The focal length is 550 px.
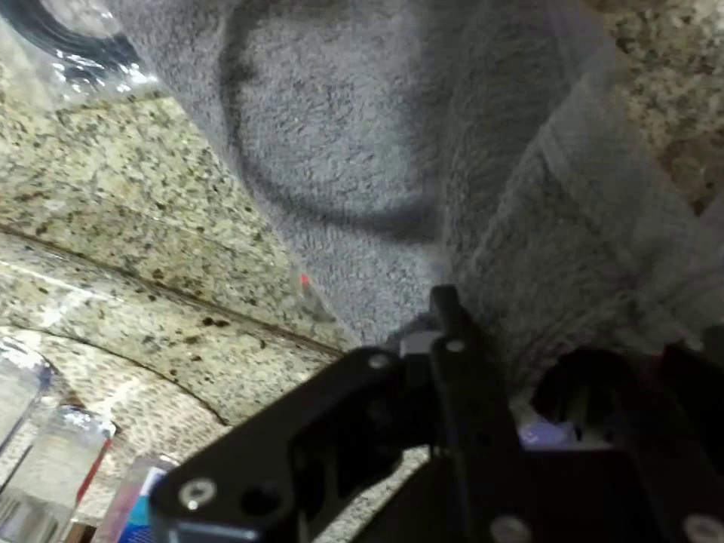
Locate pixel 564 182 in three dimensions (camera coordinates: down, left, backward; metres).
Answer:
(-0.023, -0.051, -0.139)

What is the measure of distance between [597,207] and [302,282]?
445 millimetres

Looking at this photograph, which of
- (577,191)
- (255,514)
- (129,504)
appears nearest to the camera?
(255,514)

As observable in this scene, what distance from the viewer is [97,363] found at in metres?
0.506

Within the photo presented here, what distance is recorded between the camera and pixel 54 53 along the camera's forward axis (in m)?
0.437

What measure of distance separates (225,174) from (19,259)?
177mm

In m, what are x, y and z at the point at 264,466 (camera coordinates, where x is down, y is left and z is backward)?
(0.031, 0.016, -0.090)

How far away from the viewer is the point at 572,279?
13.5 cm

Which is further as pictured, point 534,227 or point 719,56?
point 719,56

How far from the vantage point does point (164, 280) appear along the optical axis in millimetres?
497

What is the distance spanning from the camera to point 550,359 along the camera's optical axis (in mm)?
132

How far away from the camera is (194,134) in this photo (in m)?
0.478

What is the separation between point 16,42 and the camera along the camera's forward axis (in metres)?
0.437

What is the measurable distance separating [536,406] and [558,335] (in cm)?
2.1

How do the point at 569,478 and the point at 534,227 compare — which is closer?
the point at 569,478

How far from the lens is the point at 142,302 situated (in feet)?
1.513

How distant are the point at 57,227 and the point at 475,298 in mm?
459

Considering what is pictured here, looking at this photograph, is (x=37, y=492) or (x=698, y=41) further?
(x=37, y=492)

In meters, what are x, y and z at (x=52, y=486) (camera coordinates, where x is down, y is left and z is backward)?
(0.194, 0.279, -0.507)

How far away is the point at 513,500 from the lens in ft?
0.239

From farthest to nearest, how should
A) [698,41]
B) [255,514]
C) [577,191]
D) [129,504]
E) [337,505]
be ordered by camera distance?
[129,504], [698,41], [577,191], [337,505], [255,514]

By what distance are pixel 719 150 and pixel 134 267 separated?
0.496 meters
